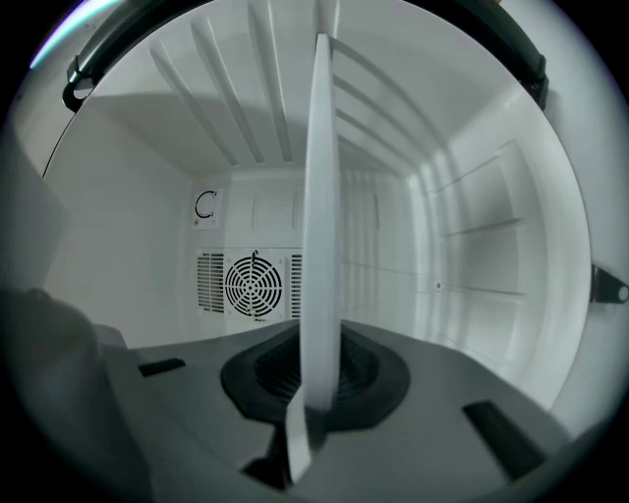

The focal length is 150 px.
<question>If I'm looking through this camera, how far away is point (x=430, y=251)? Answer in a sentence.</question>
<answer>Its depth is about 18.3cm.</answer>
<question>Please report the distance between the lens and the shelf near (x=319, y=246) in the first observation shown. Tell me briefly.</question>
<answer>About 7.4cm from the camera.</answer>
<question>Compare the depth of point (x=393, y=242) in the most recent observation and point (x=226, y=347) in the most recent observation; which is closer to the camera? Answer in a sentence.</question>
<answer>Point (x=226, y=347) in the most recent observation is nearer.</answer>
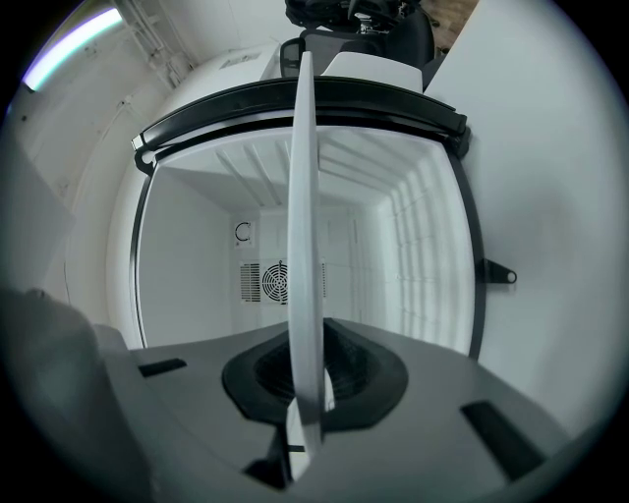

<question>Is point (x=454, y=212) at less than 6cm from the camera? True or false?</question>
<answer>false</answer>
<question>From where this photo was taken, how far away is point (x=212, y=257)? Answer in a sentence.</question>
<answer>I'd say 27.4cm.</answer>
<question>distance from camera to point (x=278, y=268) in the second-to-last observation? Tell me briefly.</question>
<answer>Around 19.5cm.</answer>
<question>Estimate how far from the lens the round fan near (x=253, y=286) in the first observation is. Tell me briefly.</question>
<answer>About 18.6cm from the camera.</answer>
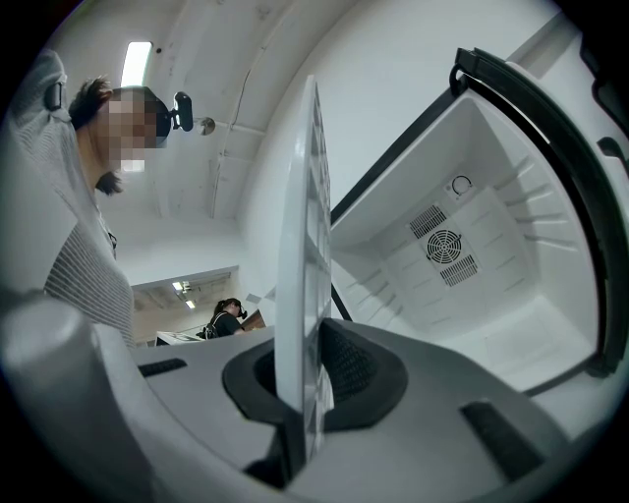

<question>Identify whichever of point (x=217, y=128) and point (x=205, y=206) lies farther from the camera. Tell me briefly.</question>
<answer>Point (x=205, y=206), I'd say.</answer>
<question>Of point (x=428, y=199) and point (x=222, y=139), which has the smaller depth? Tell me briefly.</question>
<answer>Should be point (x=428, y=199).</answer>
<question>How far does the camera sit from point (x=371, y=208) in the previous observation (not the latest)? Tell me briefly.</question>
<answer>Roughly 34.3cm from the viewpoint.</answer>
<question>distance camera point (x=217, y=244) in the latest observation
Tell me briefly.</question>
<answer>Depth: 231.0cm.</answer>
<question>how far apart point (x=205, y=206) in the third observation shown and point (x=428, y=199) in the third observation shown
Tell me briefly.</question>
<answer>Around 316.4cm.</answer>
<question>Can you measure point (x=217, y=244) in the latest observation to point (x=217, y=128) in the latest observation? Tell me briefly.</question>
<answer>Close to 180.2cm.</answer>
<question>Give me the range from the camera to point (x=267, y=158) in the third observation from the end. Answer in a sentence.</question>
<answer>It's 18.0cm away.</answer>
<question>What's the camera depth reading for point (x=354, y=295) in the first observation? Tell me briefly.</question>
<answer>Maybe 20.0cm.</answer>
